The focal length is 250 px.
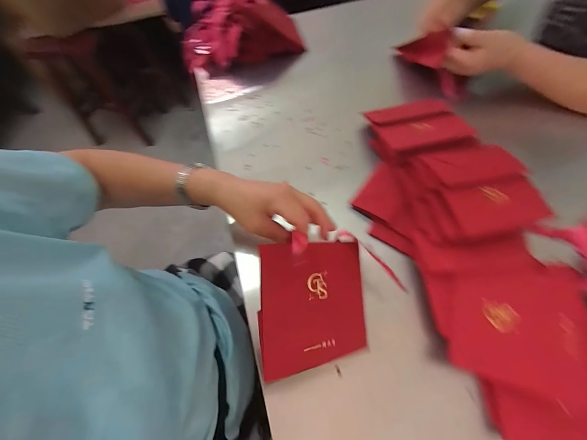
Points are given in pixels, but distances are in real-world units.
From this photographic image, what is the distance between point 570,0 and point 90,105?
82.07 inches

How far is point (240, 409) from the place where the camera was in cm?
36.7

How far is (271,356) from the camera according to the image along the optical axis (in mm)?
262

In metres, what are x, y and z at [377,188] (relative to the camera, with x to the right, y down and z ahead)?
(0.138, -0.052, 0.406)

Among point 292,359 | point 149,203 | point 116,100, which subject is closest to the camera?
point 292,359

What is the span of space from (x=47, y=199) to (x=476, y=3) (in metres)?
0.97

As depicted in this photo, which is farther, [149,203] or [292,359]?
[149,203]

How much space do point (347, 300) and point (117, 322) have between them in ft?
0.81

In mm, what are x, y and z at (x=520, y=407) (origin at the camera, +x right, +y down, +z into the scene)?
(244, 201, 265)

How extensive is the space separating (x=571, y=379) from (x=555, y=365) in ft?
0.05

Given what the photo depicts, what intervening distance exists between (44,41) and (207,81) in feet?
3.85

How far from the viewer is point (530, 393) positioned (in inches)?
10.47

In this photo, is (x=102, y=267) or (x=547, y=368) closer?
(x=102, y=267)

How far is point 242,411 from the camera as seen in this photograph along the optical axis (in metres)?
0.37

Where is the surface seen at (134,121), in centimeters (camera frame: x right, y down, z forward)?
(-99.1, -61.4, 154.0)

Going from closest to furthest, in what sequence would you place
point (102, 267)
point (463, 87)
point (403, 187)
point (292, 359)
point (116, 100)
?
point (102, 267) < point (292, 359) < point (403, 187) < point (463, 87) < point (116, 100)

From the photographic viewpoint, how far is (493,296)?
0.30 metres

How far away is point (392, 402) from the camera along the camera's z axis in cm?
40.4

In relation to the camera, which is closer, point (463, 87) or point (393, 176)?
point (393, 176)

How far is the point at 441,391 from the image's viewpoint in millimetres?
387

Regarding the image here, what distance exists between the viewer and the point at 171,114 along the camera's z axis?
1615 mm

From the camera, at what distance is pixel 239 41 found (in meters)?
0.56
